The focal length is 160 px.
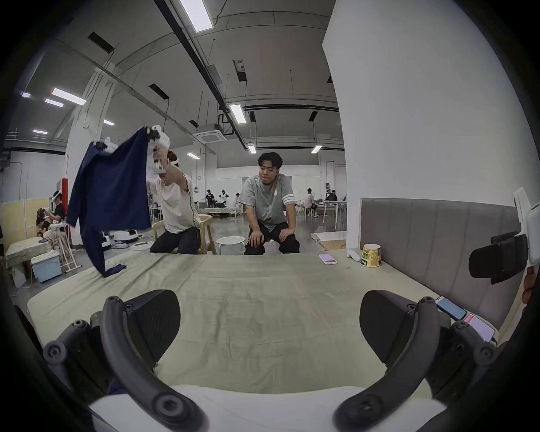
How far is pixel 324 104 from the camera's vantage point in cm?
471.1

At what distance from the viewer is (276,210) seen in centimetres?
145.9

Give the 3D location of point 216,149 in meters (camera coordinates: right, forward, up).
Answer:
(-2.991, 8.018, 3.718)

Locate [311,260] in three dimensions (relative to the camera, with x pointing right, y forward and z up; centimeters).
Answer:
(25.0, 92.4, -26.8)

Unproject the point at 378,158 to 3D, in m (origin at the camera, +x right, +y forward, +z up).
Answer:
(0.774, 0.934, 0.420)

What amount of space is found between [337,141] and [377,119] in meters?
8.513

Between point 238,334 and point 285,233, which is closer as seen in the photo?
point 238,334

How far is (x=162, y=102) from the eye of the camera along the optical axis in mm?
4462

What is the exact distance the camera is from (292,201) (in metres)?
1.373

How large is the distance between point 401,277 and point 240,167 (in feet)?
27.469

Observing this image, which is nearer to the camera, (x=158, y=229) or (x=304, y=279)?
(x=304, y=279)

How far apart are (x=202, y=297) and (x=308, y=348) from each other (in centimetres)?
43.8

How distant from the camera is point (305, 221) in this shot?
5.894 m

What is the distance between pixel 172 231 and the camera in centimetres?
129.4

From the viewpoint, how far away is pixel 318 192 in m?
7.984

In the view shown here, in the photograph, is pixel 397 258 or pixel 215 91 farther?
pixel 215 91

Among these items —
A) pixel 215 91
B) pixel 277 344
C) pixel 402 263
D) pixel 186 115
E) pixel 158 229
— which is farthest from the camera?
pixel 186 115

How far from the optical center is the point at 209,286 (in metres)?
0.635

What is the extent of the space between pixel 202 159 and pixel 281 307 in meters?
9.164

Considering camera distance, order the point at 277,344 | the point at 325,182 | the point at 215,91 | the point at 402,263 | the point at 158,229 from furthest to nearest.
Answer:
the point at 325,182
the point at 215,91
the point at 158,229
the point at 402,263
the point at 277,344

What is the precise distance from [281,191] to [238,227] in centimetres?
429.6

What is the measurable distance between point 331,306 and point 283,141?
898.8cm

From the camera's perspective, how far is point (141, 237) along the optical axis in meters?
3.338
